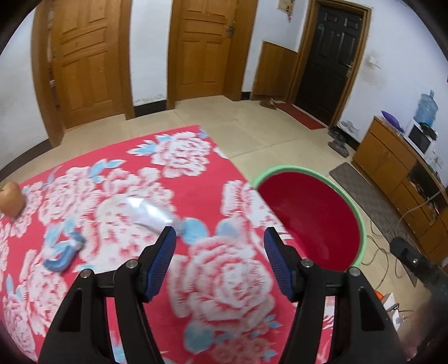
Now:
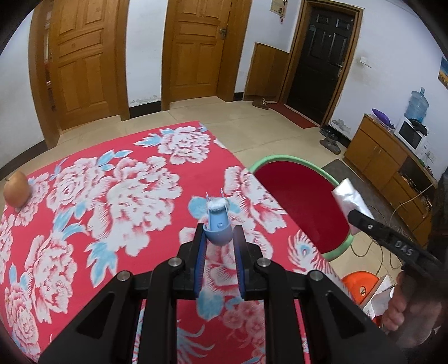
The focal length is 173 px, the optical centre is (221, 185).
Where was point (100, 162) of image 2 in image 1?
[91, 173]
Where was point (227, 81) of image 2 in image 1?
[234, 80]
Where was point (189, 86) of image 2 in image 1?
[196, 85]
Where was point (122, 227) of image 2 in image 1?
[110, 249]
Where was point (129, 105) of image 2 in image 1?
[134, 104]
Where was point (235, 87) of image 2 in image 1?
[243, 86]
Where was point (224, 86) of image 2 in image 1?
[231, 86]
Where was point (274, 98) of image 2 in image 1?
[283, 97]
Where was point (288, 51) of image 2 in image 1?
[297, 50]
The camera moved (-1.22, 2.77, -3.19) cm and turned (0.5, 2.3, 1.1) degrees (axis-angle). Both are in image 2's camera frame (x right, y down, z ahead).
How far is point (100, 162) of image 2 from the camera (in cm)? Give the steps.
Same point in image 1: (91, 173)
Lens distortion: too large to triangulate
Depth ≈ 26.3 cm
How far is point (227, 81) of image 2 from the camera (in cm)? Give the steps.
Same point in image 1: (234, 80)
Lens distortion: too large to triangulate
Depth ≈ 194.1 cm
